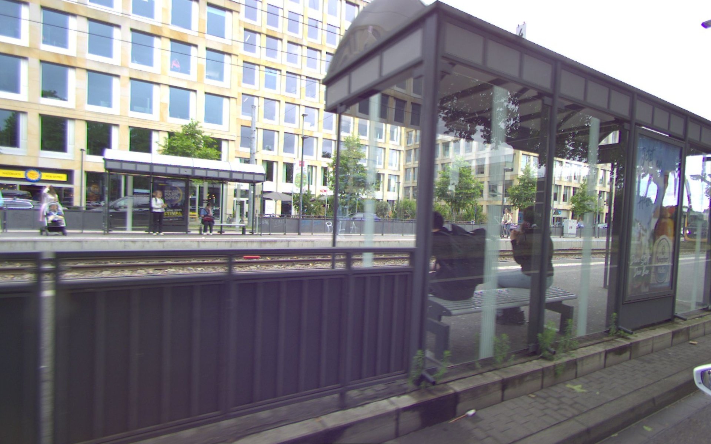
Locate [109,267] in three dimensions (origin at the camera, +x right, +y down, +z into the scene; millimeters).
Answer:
(-5838, 972, 8548)

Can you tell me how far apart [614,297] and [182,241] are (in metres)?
11.2

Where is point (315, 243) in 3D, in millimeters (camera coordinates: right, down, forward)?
(-1604, 670, 13793)

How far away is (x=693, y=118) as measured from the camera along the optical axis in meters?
5.35

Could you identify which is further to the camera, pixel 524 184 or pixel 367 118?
pixel 524 184

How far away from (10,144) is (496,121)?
40.7 m

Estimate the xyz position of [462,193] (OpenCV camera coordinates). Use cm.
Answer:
(1072, -310, 3753)

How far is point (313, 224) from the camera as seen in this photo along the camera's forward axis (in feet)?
60.6

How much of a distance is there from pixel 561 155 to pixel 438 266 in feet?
14.5

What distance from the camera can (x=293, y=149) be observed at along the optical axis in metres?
47.9

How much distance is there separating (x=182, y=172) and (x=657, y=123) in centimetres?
1370

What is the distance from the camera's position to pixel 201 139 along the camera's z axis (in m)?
26.4

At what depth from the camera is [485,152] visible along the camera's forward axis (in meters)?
2.80

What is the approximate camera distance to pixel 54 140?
2169 inches

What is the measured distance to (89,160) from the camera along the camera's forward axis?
92.0 feet

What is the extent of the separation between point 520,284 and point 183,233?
1374cm

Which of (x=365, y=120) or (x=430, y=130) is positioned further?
(x=365, y=120)

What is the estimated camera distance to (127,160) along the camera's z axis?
1274cm

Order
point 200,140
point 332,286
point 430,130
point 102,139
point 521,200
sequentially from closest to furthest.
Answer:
point 430,130 → point 332,286 → point 200,140 → point 521,200 → point 102,139

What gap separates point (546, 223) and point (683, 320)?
10.1 feet

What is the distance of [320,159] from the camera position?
49602mm

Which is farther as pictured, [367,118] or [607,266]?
[607,266]

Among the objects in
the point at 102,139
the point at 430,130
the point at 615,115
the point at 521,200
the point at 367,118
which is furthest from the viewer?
the point at 102,139
